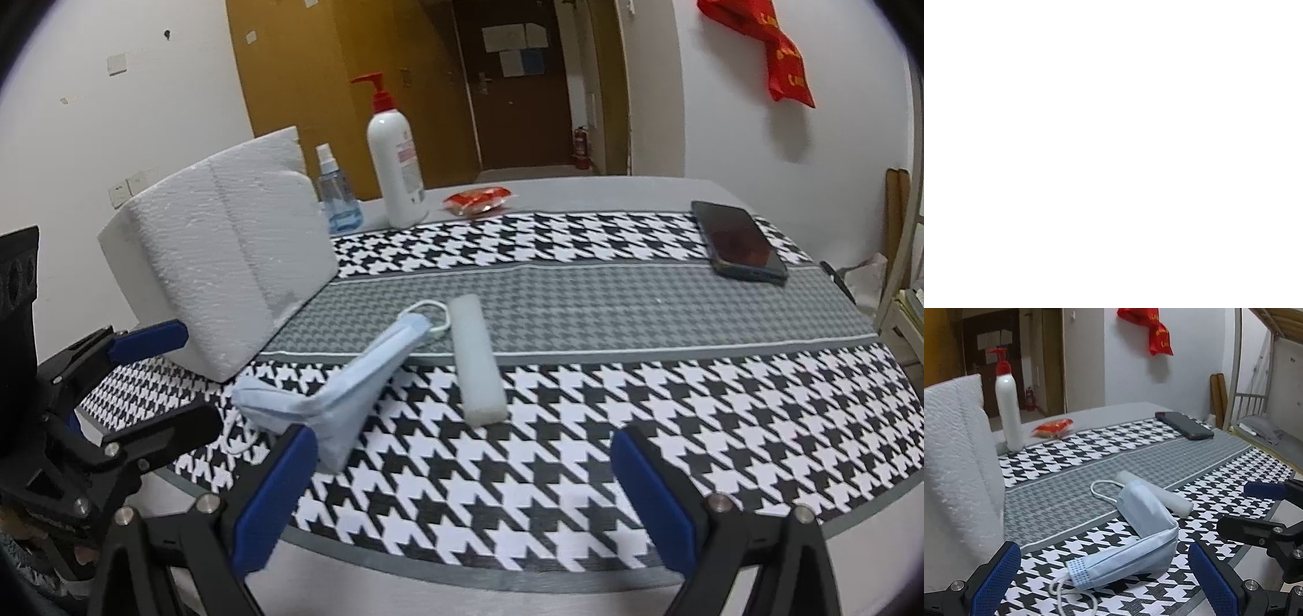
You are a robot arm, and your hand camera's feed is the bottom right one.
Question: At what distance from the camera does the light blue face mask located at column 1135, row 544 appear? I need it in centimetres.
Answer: around 13.6 centimetres

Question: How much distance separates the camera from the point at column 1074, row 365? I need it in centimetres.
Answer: around 172.1 centimetres

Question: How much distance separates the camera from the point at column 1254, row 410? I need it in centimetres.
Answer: around 154.7 centimetres

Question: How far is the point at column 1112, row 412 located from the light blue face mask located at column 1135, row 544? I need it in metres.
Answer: around 0.474 metres

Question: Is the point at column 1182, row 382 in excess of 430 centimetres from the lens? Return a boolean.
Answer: false

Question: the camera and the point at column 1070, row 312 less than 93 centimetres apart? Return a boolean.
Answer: false

